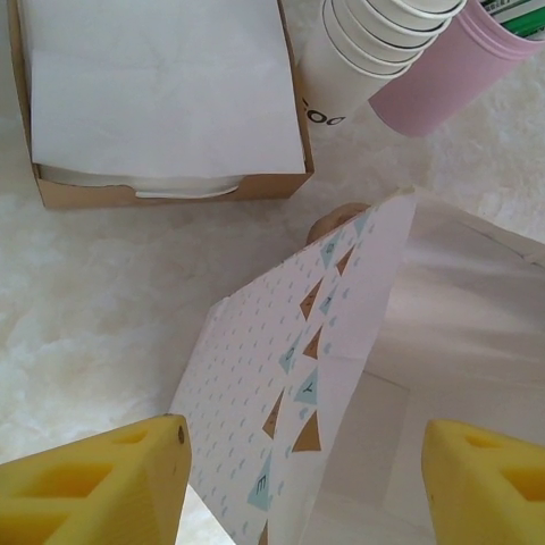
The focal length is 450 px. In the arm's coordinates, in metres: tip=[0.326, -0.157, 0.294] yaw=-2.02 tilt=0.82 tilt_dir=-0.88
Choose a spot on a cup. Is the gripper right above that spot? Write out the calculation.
Cup: pixel (368, 42)
Spot straight below the gripper: (157, 408)
Gap right in the image ~ 0.107 m
Gap up in the image ~ 0.257 m
Image right, in the arm's axes = (cos(yaw), sin(yaw)) = (cos(-2.02), sin(-2.02)) = (-0.434, -0.901)
Image up, in the arm's axes = (-sin(yaw), cos(yaw)) = (0.901, -0.434)
Move = gap right * image right + gap up * image up = 0.107 * (-0.434, -0.901) + 0.257 * (0.901, -0.434) = (0.185, -0.208) m
Target = tip + move = (0.326, -0.157) + (0.185, -0.208) = (0.511, -0.365) m
Distance to move = sqrt(0.185**2 + (-0.208)**2) = 0.278 m
Lined up (within 0.02 m)? 0.278 >= 0.02, so no
